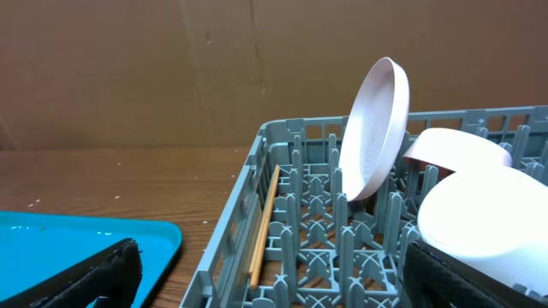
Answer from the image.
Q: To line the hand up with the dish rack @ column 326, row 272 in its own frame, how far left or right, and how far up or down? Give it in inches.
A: right 2.2in / down 6.5in
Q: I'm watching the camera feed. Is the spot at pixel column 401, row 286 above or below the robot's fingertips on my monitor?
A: below
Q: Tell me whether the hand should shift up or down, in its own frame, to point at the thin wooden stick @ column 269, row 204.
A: down
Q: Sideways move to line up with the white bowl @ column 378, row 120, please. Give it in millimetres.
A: right 143mm
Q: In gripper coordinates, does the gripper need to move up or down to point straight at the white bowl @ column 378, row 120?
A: down
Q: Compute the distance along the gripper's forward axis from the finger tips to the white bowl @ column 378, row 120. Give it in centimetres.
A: approximately 29.0cm
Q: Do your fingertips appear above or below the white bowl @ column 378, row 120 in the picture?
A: below
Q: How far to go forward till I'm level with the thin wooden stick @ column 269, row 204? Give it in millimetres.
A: approximately 253mm
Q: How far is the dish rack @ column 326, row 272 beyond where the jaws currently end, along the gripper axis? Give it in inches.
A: approximately 5.6in
